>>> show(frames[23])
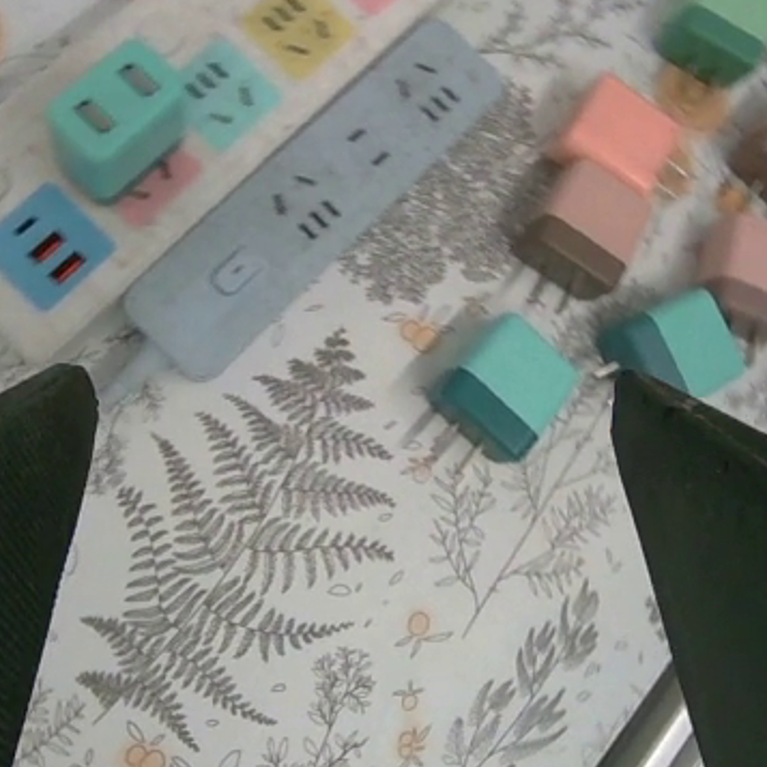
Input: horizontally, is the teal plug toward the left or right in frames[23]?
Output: left
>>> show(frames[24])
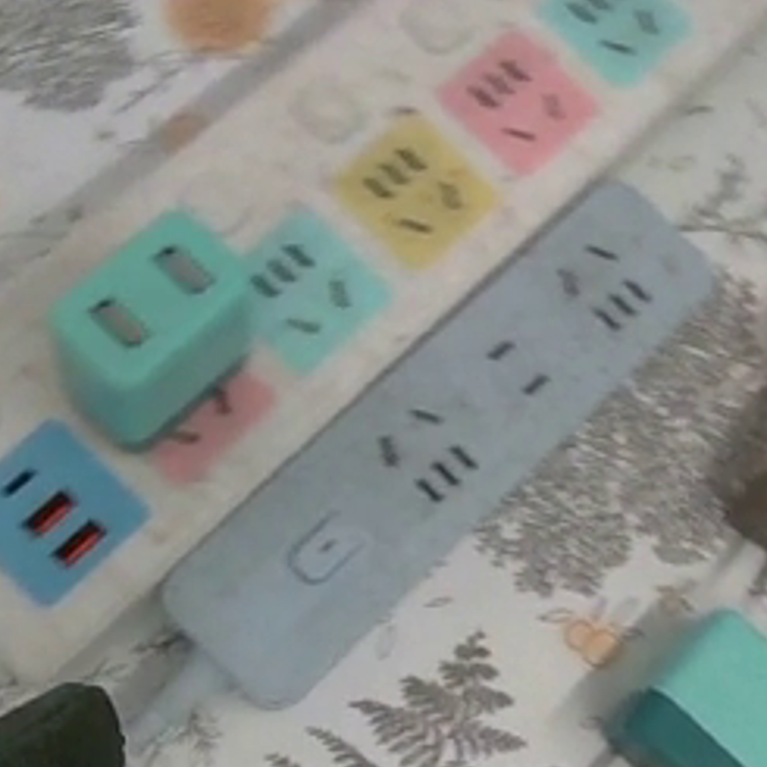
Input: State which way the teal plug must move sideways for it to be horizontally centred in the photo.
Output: right
